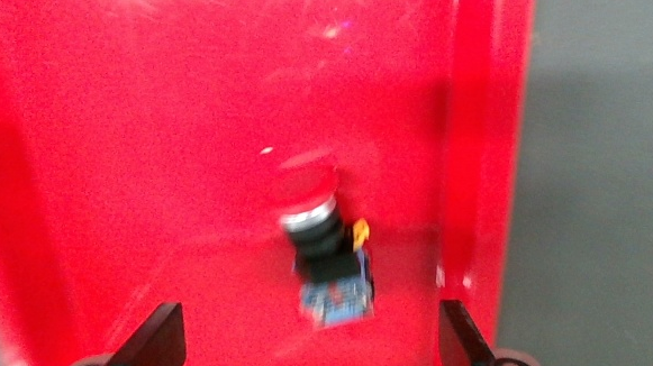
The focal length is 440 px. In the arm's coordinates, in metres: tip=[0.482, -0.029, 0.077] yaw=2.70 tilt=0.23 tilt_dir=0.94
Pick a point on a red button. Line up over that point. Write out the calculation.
Red button: pixel (320, 256)
Spot straight below the gripper: (323, 263)
Error right in the picture: about -0.001 m
Error up in the picture: about 0.003 m
Picture right, in the arm's axes = (cos(yaw), sin(yaw)) = (cos(2.70), sin(2.70)) = (-0.904, 0.427)
Picture up, in the arm's axes = (-sin(yaw), cos(yaw)) = (-0.427, -0.904)
Move = error right * picture right + error up * picture up = -0.001 * (-0.904, 0.427) + 0.003 * (-0.427, -0.904) = (0.000, -0.003) m
Goal = tip + move = (0.482, -0.029) + (0.000, -0.003) = (0.482, -0.032) m
Length of the move = sqrt(0.000^2 + (-0.003)^2) = 0.003 m
Lined up to begin with (within 0.02 m)? 0.003 < 0.02, so yes
